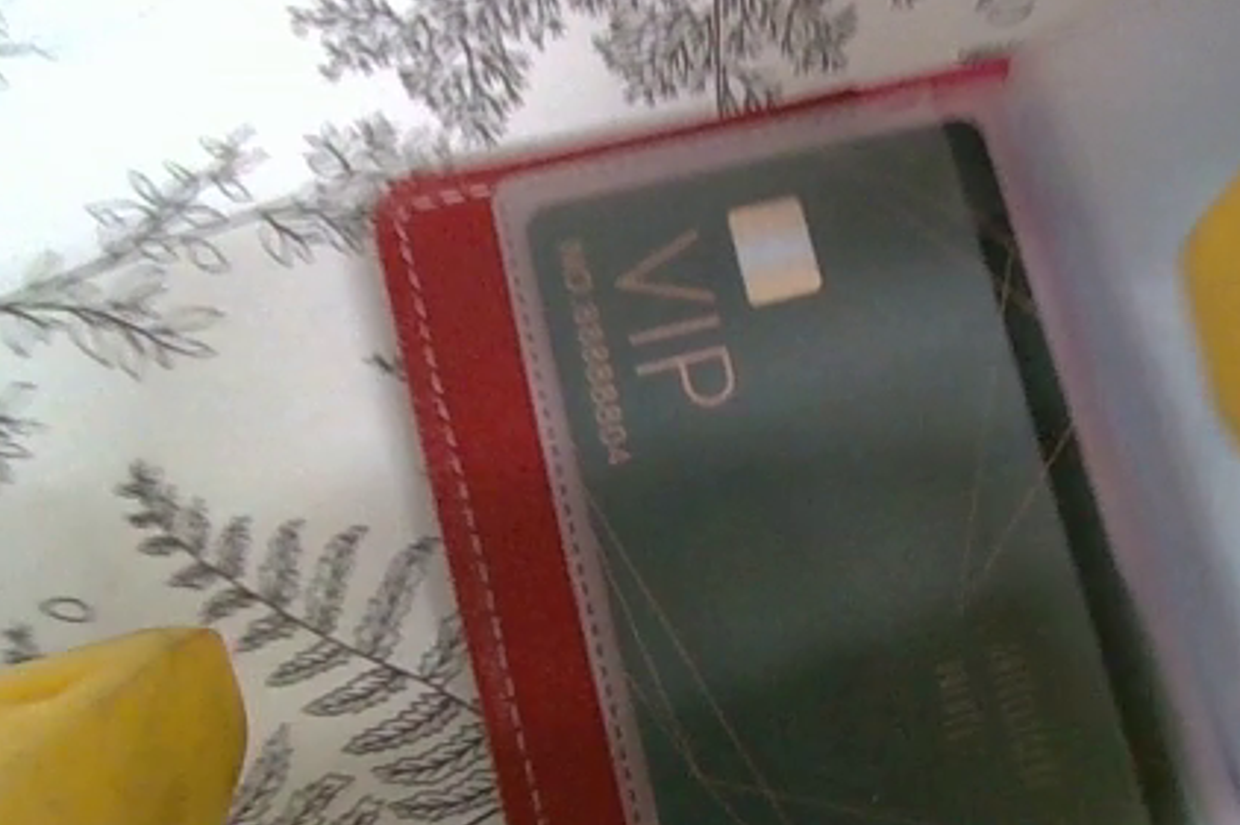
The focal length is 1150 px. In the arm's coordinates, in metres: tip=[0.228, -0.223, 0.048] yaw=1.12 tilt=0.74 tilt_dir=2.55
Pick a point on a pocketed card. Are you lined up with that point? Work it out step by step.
Pocketed card: at (885, 670)
Spot straight below the gripper: (773, 655)
Offset right in the picture ≈ 0.012 m
Offset up in the picture ≈ -0.002 m
Picture right, in the arm's axes = (cos(yaw), sin(yaw)) = (cos(1.12), sin(1.12)) = (0.436, 0.900)
Picture up, in the arm's axes = (-sin(yaw), cos(yaw)) = (-0.900, 0.436)
Move = offset right × picture right + offset up × picture up = 0.012 × (0.436, 0.900) + (-0.002) × (-0.900, 0.436) = (0.007, 0.010) m
Goal = tip + move = (0.228, -0.223) + (0.007, 0.010) = (0.235, -0.213) m
Distance to move = √(0.007² + 0.010²) = 0.012 m
Lined up (within 0.02 m)? 0.012 < 0.02, so yes
